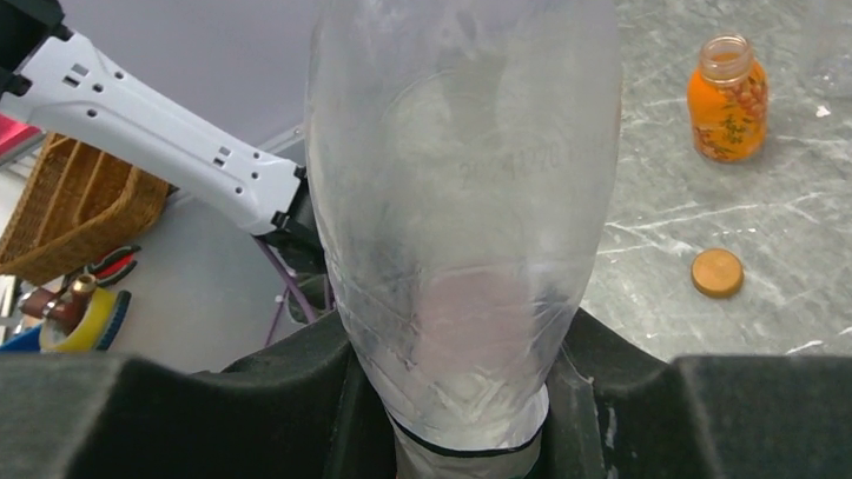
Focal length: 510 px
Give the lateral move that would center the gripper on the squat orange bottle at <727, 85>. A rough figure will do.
19 centimetres right, more or less.

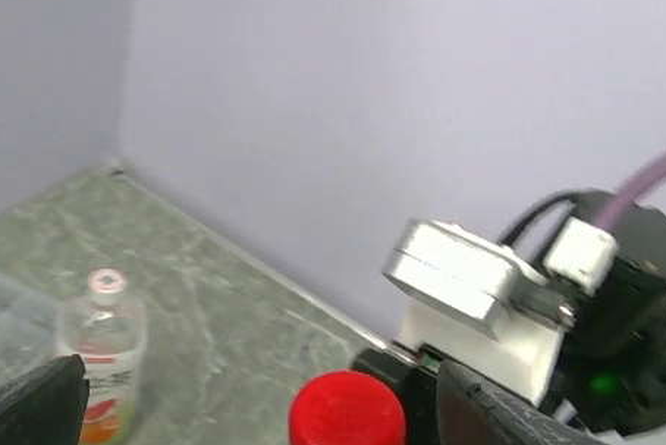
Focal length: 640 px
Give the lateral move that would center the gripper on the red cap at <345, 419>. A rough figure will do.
2 centimetres right, more or less.

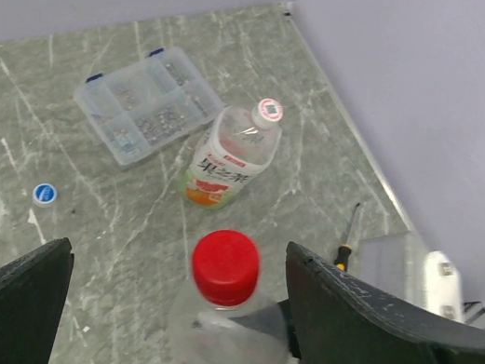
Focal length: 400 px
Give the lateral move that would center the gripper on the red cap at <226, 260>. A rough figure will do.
2 centimetres right, more or less.

